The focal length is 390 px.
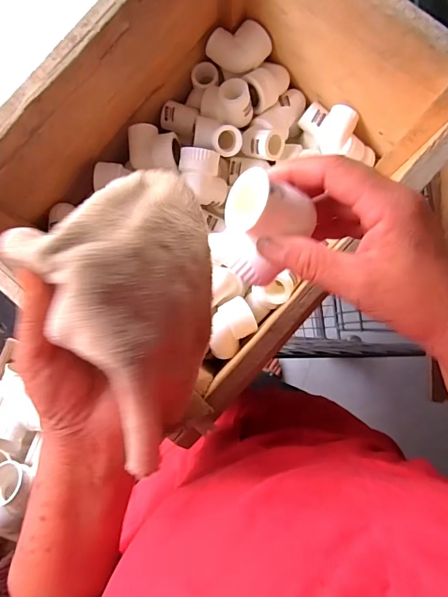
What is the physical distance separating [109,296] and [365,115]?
0.41 meters

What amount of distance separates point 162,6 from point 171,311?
325 mm

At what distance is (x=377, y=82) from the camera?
401 mm

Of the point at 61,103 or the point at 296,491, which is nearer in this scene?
the point at 296,491

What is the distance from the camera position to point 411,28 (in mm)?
330

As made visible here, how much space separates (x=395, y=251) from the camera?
0.650ft

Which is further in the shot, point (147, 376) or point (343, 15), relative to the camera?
point (343, 15)

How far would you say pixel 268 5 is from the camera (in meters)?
0.42

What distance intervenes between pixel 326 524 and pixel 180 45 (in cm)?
48.3

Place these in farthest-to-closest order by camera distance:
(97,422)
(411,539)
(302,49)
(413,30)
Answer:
1. (302,49)
2. (413,30)
3. (97,422)
4. (411,539)

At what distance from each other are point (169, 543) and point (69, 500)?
6.7cm

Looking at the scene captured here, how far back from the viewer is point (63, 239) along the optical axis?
0.628 feet

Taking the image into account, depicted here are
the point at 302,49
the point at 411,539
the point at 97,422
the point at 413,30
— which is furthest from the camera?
the point at 302,49

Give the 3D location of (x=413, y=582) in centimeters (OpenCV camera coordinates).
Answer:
(8.8, 13.2, 18.2)

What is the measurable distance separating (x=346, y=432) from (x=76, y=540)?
0.24 meters

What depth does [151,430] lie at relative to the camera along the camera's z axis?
0.753 ft

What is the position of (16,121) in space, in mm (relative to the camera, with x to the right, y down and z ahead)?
(-176, -150, 331)

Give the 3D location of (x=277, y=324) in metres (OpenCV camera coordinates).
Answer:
(0.043, 0.020, 0.309)

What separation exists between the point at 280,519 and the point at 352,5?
1.345 ft

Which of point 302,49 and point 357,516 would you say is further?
point 302,49

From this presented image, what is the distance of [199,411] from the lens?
289 millimetres

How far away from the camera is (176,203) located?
0.25 m

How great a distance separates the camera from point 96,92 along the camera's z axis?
38.3 centimetres
